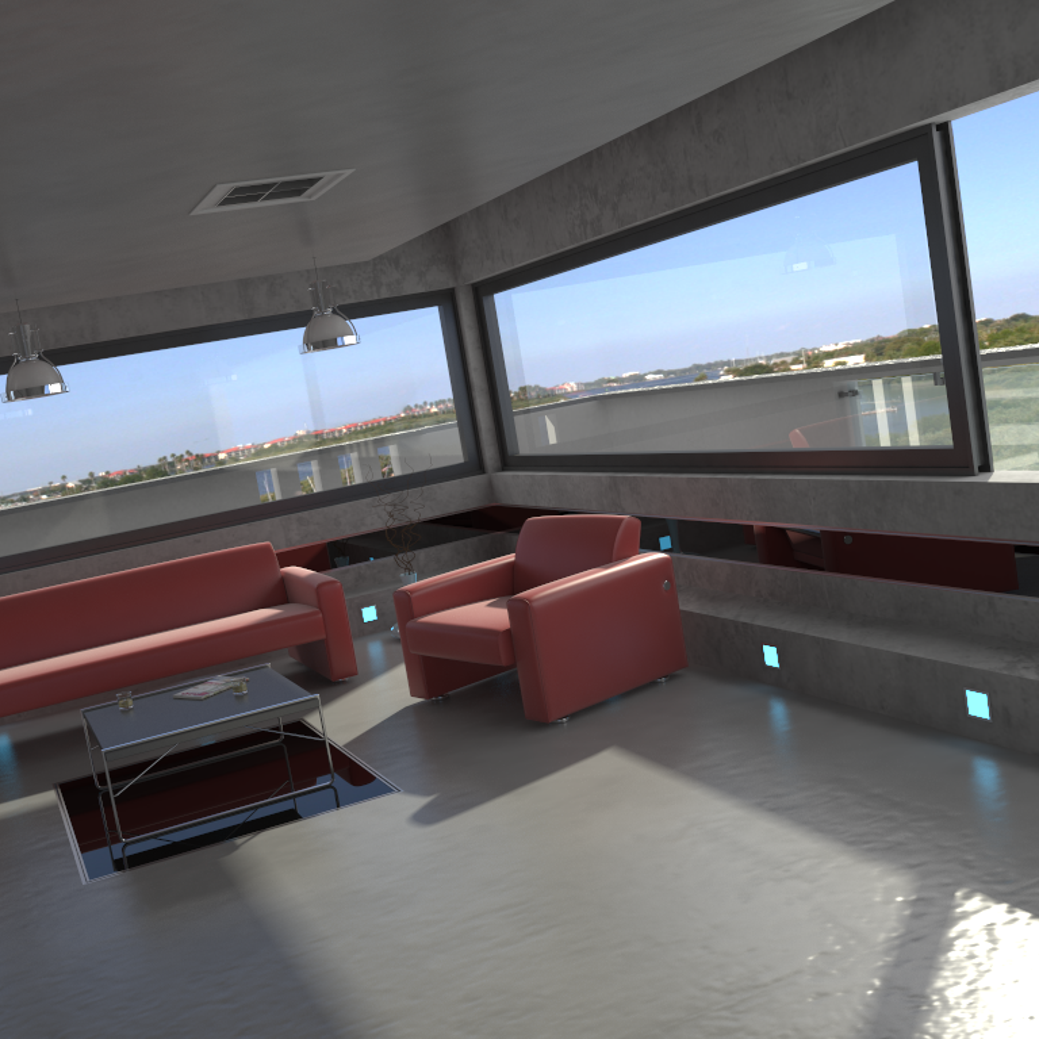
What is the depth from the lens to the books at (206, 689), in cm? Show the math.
Edges: (174, 693), (247, 682)
Actual span across the line of sight ≈ 37.6 cm
Span in the image = √((247 - 174)² + (693 - 682)²) = 74 px
Focal length ≈ 1200 px
Depth = focal length × actual span / span in the image = 1200 × 37.6 / 74 = 609.7 cm
